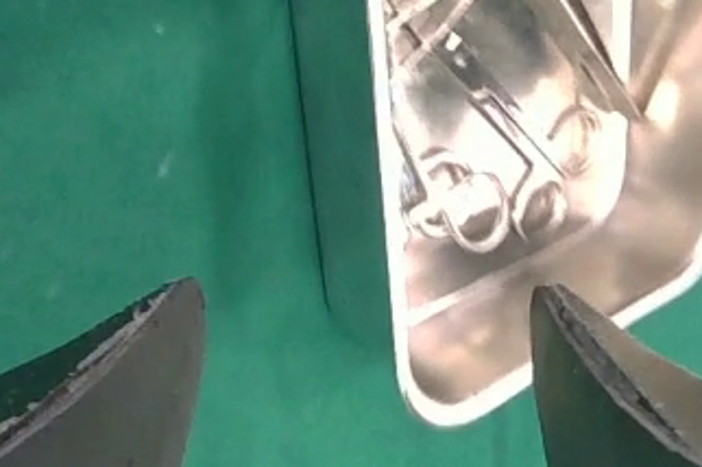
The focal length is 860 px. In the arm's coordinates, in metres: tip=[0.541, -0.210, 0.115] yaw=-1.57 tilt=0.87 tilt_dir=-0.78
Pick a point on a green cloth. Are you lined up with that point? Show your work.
Green cloth: at (3, 81)
Spot straight below the gripper: (154, 182)
Error right in the image ≈ -0.033 m
Error up in the image ≈ 0.029 m
Image right, in the arm's axes = (cos(yaw), sin(yaw)) = (cos(-1.57), sin(-1.57)) = (0.001, -1.000)
Image up, in the arm's axes = (-sin(yaw), cos(yaw)) = (1.000, 0.001)
Move = error right × image right + error up × image up = -0.033 × (0.001, -1.000) + 0.029 × (1.000, 0.001) = (0.029, 0.033) m
New position = tip + move = (0.541, -0.210) + (0.029, 0.033) = (0.570, -0.177) m
Length of the move = √(0.029² + 0.033²) = 0.044 m
Lined up (within 0.02 m)? 0.044 ≥ 0.02, so no
